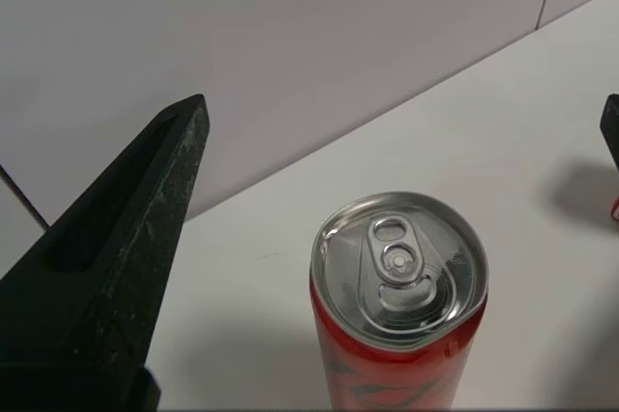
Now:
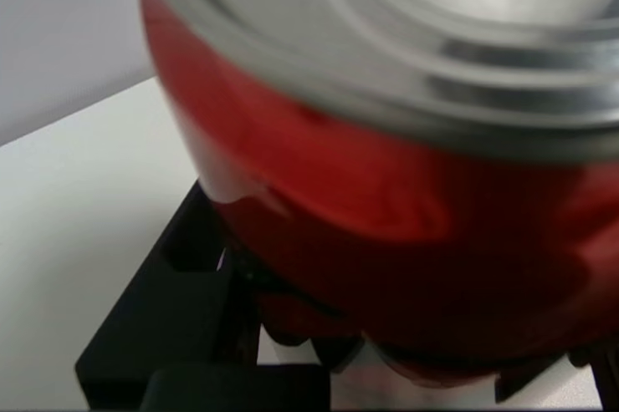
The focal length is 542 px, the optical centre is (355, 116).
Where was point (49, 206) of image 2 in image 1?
hidden
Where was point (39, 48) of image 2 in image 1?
hidden
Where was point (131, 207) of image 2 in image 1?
[199, 294]
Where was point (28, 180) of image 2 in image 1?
hidden
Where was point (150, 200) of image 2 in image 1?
[210, 290]
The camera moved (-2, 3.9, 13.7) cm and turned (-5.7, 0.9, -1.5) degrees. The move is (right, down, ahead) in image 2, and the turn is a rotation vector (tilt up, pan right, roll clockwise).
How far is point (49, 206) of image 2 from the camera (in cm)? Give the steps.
In image 1: hidden, so can't triangulate
Depth ≈ 19.6 cm
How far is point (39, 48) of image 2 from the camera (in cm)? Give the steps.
In image 1: hidden, so can't triangulate
Depth ≈ 19.8 cm
